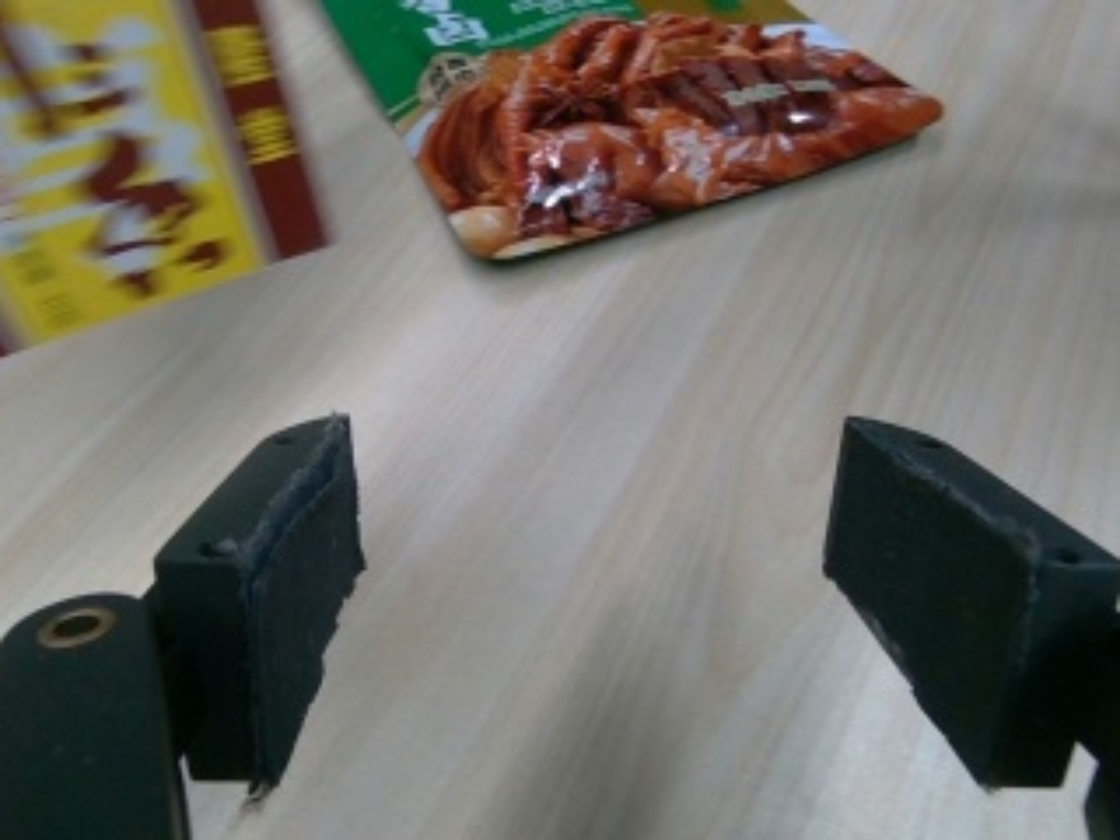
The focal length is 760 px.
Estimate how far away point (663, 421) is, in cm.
18.5
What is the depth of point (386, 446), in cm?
18.4
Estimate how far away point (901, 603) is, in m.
0.087
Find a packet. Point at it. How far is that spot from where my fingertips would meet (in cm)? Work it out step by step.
Where the fingertips would meet: at (593, 470), depth ≈ 11.4 cm
Packet: at (593, 113), depth ≈ 23.8 cm
Ahead = object depth − fingertip depth = 23.8 − 11.4 = 12.4 cm
Right of the fingertips ≈ 1.1 cm
Down from the fingertips ≈ -10.4 cm
Straight-line distance = √(ahead² + right² + down²) = √(12.4² + 1.1² + (-10.4)²) = 16.2 cm
